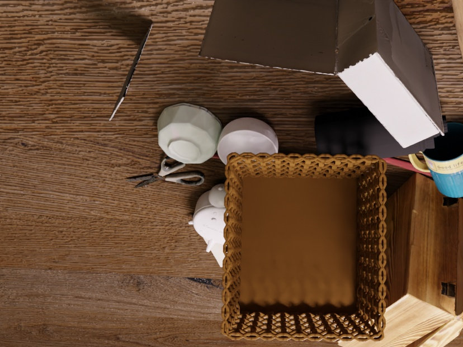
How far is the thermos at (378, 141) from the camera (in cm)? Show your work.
Edge pixels: (314, 127), (437, 135)
Real size across the line of sight ≈ 19.6 cm
Size in pixels = sqrt((437 - 314)^2 + (135 - 127)^2) = 123 px
Focal length ≈ 510 px
Depth = focal length * real size / size in pixels = 510 * 19.6 / 123 = 81.3 cm
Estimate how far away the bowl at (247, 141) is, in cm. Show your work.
Edge pixels: (216, 151), (277, 137)
Real size across the line of sight ≈ 10.7 cm
Size in pixels = sqrt((277 - 216)^2 + (151 - 137)^2) = 63 px
Depth = focal length * real size / size in pixels = 510 * 10.7 / 63 = 86.6 cm
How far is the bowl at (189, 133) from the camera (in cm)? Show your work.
Edge pixels: (157, 129), (222, 129)
Real size across the line of sight ≈ 11.2 cm
Size in pixels = 222 - 157 = 65 px
Depth = focal length * real size / size in pixels = 510 * 11.2 / 65 = 87.9 cm
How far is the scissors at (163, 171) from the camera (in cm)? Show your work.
Edge pixels: (126, 178), (204, 175)
Real size across the line of sight ≈ 15.2 cm
Size in pixels = sqrt((204 - 126)^2 + (178 - 175)^2) = 78 px
Depth = focal length * real size / size in pixels = 510 * 15.2 / 78 = 99.4 cm
